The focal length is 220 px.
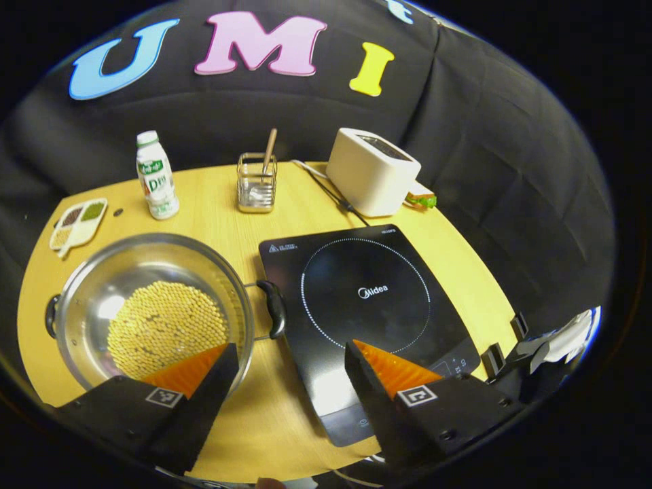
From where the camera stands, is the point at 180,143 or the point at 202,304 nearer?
the point at 202,304

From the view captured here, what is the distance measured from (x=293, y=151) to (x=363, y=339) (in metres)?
0.71

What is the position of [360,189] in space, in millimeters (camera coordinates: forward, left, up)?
(458, -78, 134)

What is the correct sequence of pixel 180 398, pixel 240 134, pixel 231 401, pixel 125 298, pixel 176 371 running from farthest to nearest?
pixel 240 134, pixel 125 298, pixel 231 401, pixel 176 371, pixel 180 398

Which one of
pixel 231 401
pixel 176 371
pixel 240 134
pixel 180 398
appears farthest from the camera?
pixel 240 134

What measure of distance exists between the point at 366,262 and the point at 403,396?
25.1cm

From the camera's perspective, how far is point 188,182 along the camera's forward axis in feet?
1.49

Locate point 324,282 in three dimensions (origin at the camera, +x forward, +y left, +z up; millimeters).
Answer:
(274, 1, -55)

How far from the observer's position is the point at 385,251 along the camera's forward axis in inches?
13.31

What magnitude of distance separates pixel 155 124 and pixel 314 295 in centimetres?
65.5

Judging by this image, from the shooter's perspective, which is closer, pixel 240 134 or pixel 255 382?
pixel 255 382

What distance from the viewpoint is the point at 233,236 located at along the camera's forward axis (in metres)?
0.37

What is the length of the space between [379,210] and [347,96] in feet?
1.74

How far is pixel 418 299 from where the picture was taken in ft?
0.93

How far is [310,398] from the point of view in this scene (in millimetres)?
168

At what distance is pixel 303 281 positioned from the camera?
0.882 ft

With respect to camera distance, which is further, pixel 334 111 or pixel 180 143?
pixel 334 111

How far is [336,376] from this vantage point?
190 millimetres

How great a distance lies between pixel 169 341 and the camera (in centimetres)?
20.2

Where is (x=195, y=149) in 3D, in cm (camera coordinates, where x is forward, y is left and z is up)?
(51.8, 38.2, 34.1)

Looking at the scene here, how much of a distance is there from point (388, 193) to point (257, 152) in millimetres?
466

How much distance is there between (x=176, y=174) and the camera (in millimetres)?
470

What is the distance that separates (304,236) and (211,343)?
21.9cm
